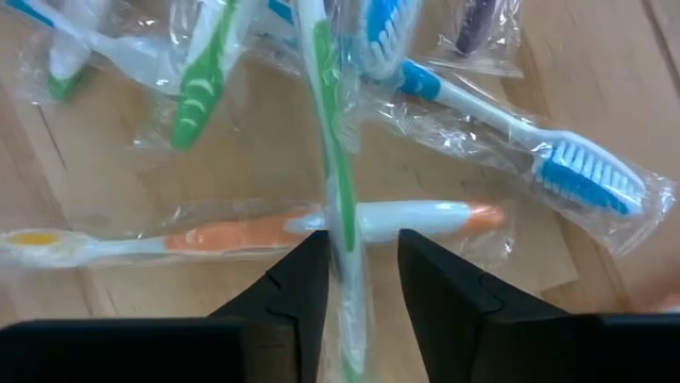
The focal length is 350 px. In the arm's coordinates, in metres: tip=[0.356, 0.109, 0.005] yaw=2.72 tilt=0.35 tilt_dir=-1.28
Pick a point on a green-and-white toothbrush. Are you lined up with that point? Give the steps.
Green-and-white toothbrush: at (338, 202)
Going straight down, the gripper lands at: (372, 247)
Gap right in the image ~ -0.010 m
Gap up in the image ~ 0.015 m
Image right, in the arm's axes = (cos(yaw), sin(yaw)) = (cos(2.72), sin(2.72)) = (-0.912, 0.409)
Image up, in the arm's axes = (-sin(yaw), cos(yaw)) = (-0.409, -0.912)
Move = gap right * image right + gap up * image up = -0.010 * (-0.912, 0.409) + 0.015 * (-0.409, -0.912) = (0.003, -0.018) m
Goal = tip + move = (0.356, 0.109) + (0.003, -0.018) = (0.359, 0.091) m
Distance to move = sqrt(0.003**2 + (-0.018)**2) = 0.018 m
Lined up (within 0.02 m)? 0.018 < 0.02, so yes
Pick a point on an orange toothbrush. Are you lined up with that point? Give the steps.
Orange toothbrush: at (266, 229)
Going straight down, the gripper lands at: (372, 247)
Gap right in the image ~ -0.036 m
Gap up in the image ~ 0.005 m
Image right, in the arm's axes = (cos(yaw), sin(yaw)) = (cos(2.72), sin(2.72)) = (-0.912, 0.409)
Image up, in the arm's axes = (-sin(yaw), cos(yaw)) = (-0.409, -0.912)
Move = gap right * image right + gap up * image up = -0.036 * (-0.912, 0.409) + 0.005 * (-0.409, -0.912) = (0.031, -0.019) m
Goal = tip + move = (0.356, 0.109) + (0.031, -0.019) = (0.387, 0.090) m
Distance to move = sqrt(0.031**2 + (-0.019)**2) = 0.036 m
Lined up (within 0.02 m)? 0.036 >= 0.02, so no
